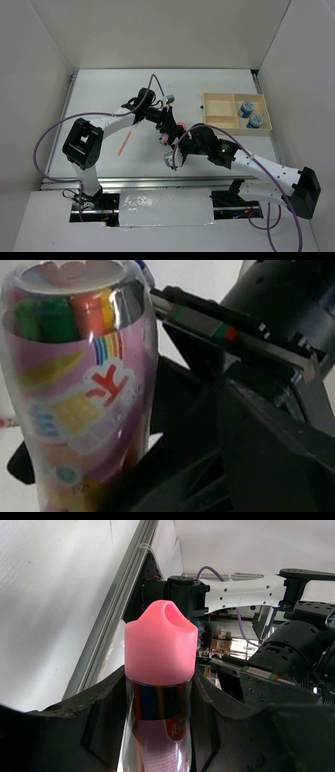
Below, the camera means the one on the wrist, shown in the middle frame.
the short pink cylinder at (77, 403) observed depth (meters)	0.14
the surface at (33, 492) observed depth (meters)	0.45
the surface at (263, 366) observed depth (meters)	0.17
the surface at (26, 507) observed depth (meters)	0.45
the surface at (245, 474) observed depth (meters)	0.12
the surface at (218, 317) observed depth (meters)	0.18
